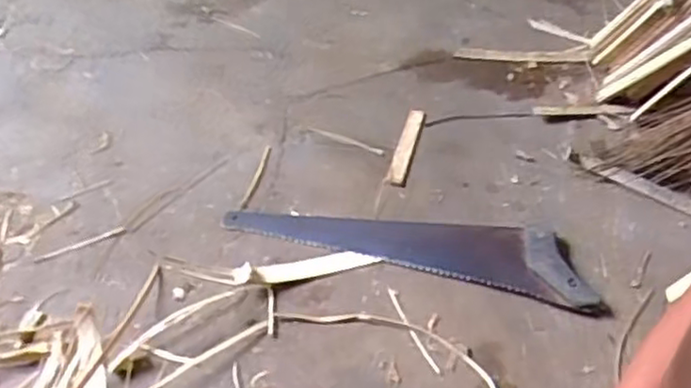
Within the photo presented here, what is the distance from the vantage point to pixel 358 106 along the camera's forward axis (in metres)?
1.017

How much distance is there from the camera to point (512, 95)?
1028mm

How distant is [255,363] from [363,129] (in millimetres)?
382

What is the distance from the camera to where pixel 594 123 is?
3.238 feet

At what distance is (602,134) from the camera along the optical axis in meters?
0.972

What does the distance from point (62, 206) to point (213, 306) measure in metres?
0.259

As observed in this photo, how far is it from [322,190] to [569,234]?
30.9 centimetres

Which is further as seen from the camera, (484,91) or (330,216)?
(484,91)

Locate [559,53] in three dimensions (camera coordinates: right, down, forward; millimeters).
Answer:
(353, -232, 1116)

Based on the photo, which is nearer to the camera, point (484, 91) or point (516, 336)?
point (516, 336)

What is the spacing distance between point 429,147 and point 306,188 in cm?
18.7

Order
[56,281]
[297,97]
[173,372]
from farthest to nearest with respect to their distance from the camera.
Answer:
1. [297,97]
2. [56,281]
3. [173,372]

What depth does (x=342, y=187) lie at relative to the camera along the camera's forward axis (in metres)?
0.889

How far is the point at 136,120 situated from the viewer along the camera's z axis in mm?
995

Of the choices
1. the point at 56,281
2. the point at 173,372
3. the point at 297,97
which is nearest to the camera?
the point at 173,372

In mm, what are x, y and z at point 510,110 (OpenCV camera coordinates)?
(243, -122, 1007)

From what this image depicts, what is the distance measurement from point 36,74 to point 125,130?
210mm

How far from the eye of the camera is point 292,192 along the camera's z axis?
889 mm

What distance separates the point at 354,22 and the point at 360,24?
10mm

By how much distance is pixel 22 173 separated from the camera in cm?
91.9

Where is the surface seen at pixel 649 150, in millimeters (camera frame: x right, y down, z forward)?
(396, -57, 877)

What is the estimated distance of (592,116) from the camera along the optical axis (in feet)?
3.272

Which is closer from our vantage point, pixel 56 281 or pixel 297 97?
pixel 56 281
